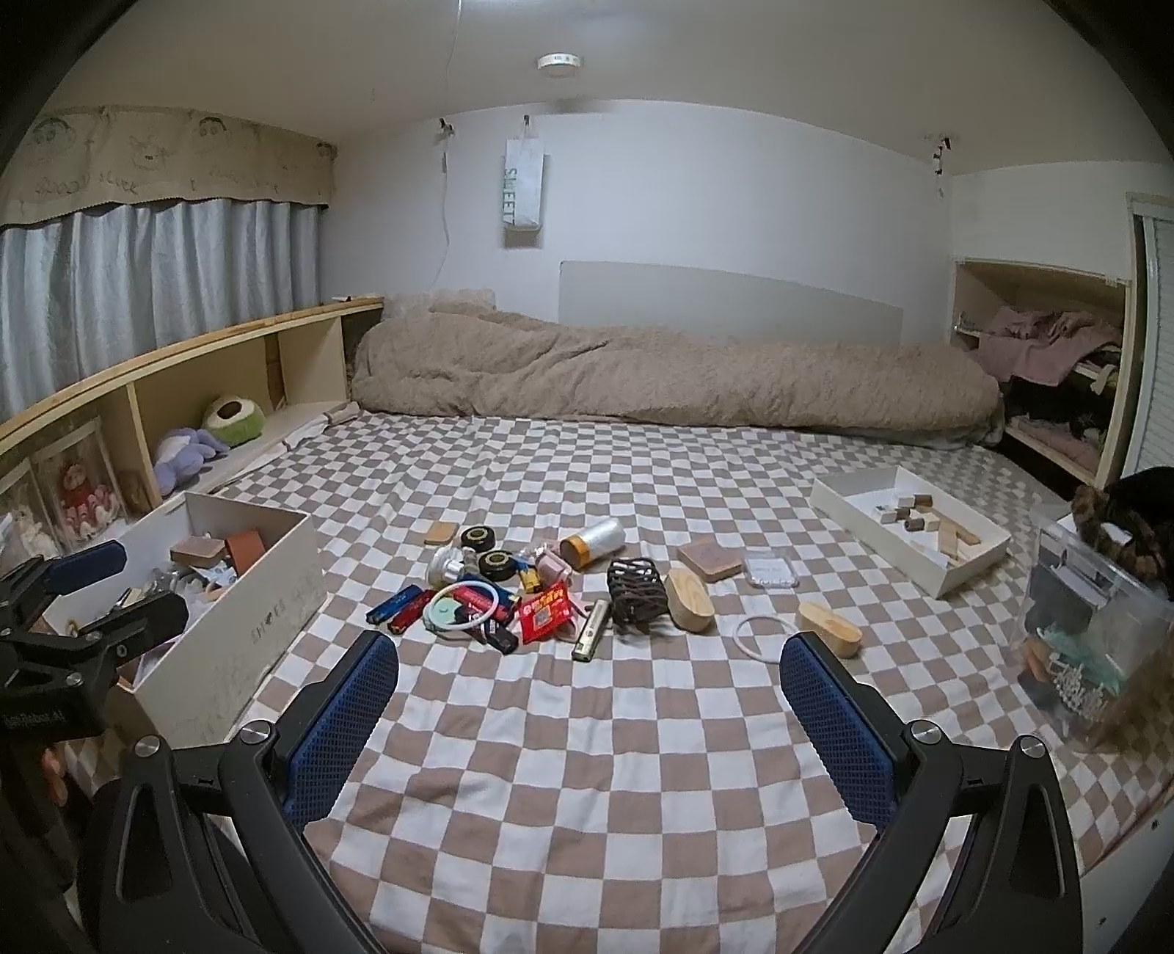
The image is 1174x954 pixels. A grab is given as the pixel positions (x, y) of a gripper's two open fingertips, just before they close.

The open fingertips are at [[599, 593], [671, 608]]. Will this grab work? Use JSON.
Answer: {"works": true}

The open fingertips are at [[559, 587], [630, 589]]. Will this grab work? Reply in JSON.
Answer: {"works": false, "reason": "finger_hits_object"}

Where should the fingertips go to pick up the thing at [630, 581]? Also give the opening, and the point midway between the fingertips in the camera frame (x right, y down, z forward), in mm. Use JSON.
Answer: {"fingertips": [[595, 602], [673, 594]], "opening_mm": 89, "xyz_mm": [49, 102, 497]}

